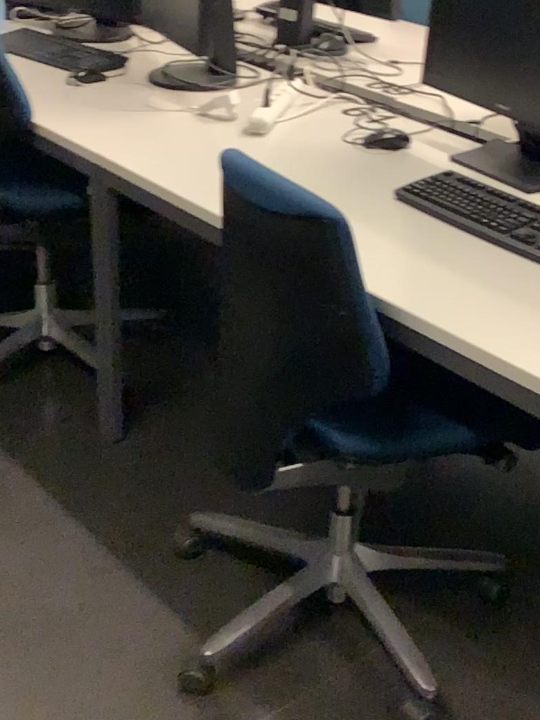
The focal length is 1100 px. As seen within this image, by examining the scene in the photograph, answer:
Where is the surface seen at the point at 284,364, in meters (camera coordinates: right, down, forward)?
(0.02, 0.01, 1.75)

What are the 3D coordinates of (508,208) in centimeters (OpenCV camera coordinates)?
(47, -30, 215)

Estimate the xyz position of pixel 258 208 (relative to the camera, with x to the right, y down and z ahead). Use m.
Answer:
(-0.02, -0.23, 1.65)

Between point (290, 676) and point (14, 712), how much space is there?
48cm

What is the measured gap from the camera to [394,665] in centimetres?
197

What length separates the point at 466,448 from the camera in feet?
6.43

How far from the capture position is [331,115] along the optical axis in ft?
8.83

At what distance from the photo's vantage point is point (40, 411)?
2.80 m

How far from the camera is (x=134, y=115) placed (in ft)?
8.70

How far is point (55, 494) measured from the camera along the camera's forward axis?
2514 millimetres

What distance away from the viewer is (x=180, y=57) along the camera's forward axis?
3.14m

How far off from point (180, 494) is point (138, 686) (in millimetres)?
589

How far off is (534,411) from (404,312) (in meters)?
0.26

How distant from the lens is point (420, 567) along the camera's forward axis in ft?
7.14

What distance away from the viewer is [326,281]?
1640 millimetres
